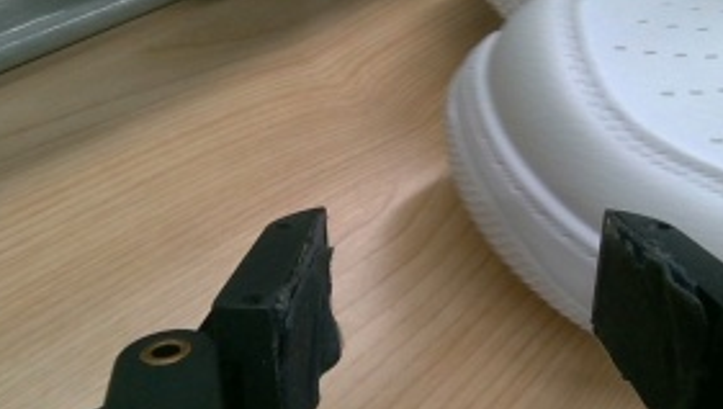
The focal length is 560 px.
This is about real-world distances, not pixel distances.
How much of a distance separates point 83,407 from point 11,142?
0.283ft

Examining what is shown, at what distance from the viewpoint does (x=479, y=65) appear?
159mm

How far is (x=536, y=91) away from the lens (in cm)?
14.1

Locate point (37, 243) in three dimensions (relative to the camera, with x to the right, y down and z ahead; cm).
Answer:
(-9.1, 1.1, 16.4)

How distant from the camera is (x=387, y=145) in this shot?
0.669ft

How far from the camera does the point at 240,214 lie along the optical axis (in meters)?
0.180

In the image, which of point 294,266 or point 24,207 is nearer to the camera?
point 294,266

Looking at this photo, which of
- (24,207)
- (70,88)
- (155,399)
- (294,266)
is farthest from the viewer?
(70,88)

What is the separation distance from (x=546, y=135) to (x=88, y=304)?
0.130 metres

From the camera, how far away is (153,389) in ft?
0.207

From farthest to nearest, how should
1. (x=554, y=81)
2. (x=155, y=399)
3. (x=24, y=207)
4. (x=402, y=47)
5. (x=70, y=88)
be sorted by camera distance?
1. (x=402, y=47)
2. (x=70, y=88)
3. (x=24, y=207)
4. (x=554, y=81)
5. (x=155, y=399)

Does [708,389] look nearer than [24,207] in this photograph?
Yes

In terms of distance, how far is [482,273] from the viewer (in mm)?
183

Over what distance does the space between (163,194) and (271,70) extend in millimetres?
64

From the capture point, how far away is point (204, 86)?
20.4cm

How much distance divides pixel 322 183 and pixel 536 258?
0.078 m

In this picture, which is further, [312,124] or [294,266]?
[312,124]

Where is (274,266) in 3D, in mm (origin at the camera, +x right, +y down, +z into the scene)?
(-12, 9, 82)

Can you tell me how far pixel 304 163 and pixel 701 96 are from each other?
4.74 inches

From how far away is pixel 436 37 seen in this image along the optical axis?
239 millimetres

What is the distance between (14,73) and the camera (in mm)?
193

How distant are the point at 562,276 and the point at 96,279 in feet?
0.417

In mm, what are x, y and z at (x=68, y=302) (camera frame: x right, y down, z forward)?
(-79, 27, 157)
